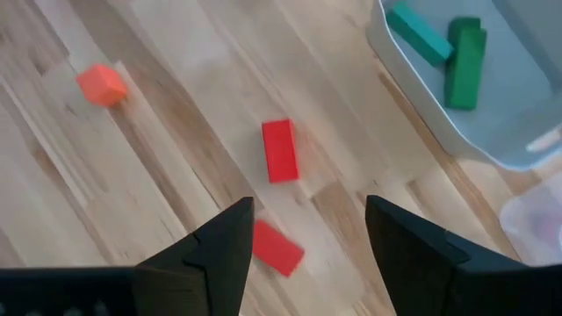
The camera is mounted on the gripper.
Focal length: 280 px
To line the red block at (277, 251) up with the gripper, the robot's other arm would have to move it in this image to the right.
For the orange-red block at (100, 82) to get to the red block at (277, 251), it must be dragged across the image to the right.
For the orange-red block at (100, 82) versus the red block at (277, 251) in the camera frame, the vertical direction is up.
